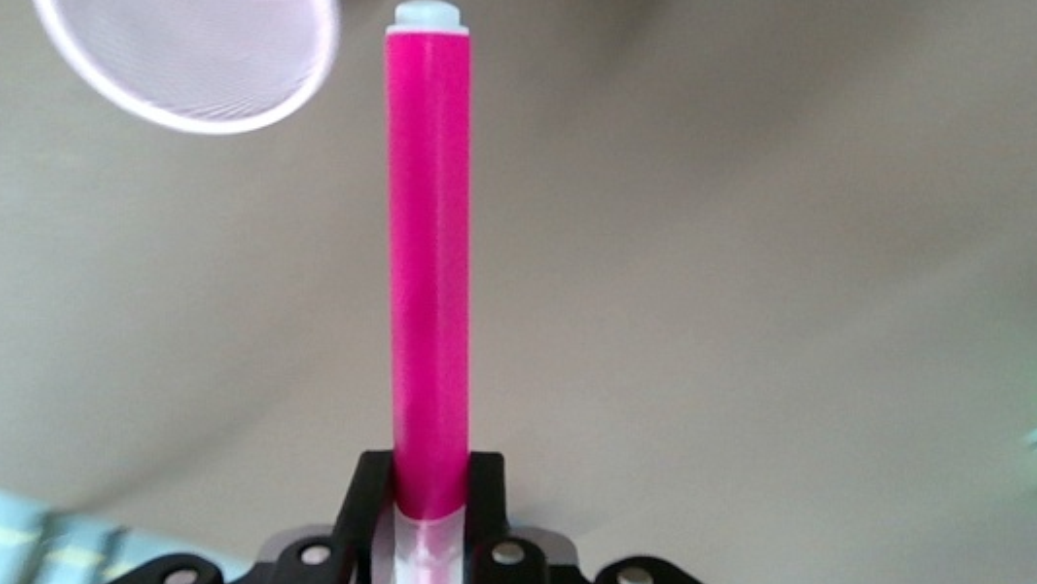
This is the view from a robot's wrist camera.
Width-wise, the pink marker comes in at 1.3 centimetres.
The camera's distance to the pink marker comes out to 12.1 centimetres.
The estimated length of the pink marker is 9.5 centimetres.
